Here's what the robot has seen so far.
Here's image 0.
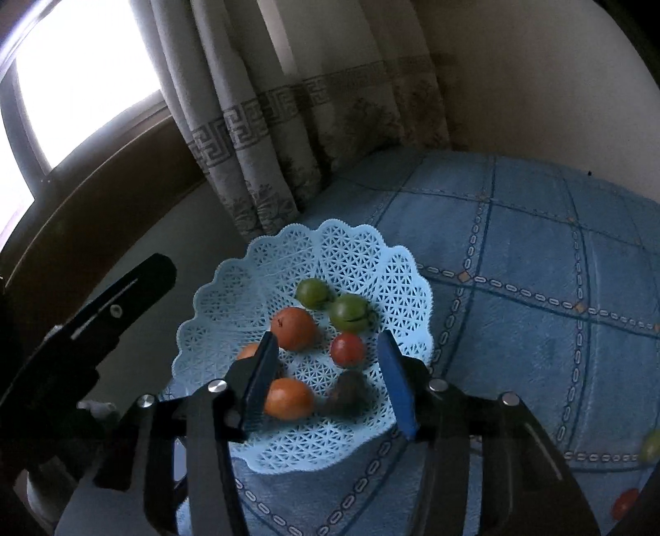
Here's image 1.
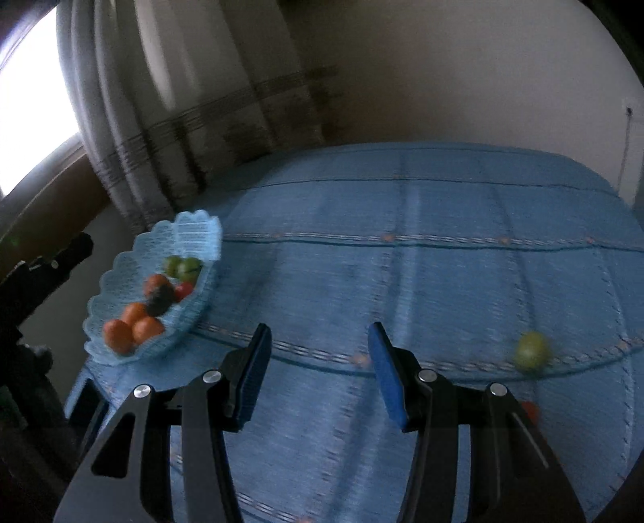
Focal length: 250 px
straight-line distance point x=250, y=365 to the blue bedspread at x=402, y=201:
0.261 metres.
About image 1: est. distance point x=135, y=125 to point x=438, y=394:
0.460 metres.
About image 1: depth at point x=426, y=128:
0.891 metres.
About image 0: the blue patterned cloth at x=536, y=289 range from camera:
0.173 metres.
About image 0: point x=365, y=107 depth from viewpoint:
0.437 metres.
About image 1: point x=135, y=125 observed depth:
0.258 metres.
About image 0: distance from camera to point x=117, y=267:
0.249 metres.
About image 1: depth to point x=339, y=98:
0.925 metres.
